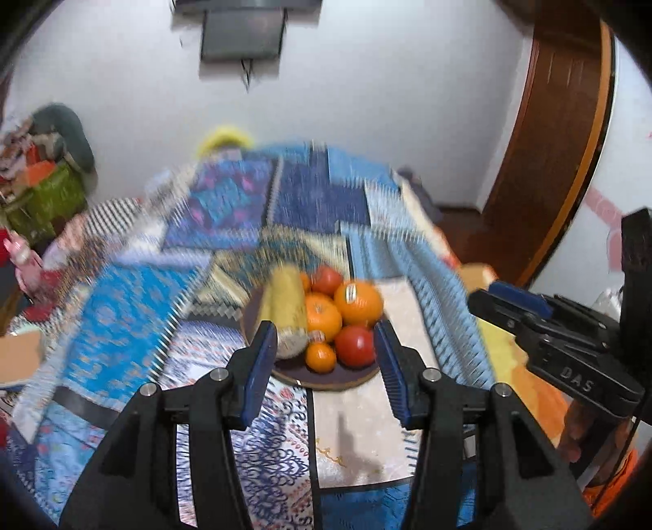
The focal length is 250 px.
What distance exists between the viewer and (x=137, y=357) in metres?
0.220

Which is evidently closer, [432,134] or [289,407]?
[289,407]

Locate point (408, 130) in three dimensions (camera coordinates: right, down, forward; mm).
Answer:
(529, -866, 1413)

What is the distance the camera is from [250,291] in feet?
1.107

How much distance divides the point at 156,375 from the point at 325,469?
0.206m

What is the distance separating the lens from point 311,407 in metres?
0.227

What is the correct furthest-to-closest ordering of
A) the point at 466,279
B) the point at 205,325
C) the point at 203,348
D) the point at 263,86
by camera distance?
the point at 263,86
the point at 466,279
the point at 205,325
the point at 203,348

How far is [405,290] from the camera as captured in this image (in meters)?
0.380

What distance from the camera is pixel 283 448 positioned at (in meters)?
0.184

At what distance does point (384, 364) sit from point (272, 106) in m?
1.377

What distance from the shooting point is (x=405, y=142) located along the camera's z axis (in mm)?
1469

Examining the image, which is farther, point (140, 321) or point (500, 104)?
point (500, 104)

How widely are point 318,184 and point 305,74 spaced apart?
3.075 ft

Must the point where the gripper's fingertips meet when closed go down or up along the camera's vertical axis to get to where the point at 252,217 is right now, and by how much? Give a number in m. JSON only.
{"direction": "up", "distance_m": 0.122}

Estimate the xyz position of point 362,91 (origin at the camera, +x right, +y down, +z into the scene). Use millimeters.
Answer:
(199, -973, 1173)

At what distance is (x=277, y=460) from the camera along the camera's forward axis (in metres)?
0.172

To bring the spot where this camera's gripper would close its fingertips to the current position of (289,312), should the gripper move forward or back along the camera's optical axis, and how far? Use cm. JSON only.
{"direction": "forward", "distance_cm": 10.2}

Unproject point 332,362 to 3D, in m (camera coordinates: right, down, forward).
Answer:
(0.006, 0.108, 0.259)

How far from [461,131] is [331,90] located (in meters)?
1.045

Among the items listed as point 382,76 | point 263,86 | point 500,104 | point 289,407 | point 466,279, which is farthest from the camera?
point 500,104

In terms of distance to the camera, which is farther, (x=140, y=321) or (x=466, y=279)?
(x=466, y=279)

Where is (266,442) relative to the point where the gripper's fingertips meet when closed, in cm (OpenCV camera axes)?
(-5.7, 13.4, 5.6)

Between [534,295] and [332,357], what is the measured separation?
0.207m

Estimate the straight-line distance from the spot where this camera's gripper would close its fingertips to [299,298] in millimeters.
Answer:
127

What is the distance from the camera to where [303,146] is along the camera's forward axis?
26.37 inches

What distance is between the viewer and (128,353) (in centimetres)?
21.8

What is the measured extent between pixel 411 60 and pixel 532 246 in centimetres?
159.9
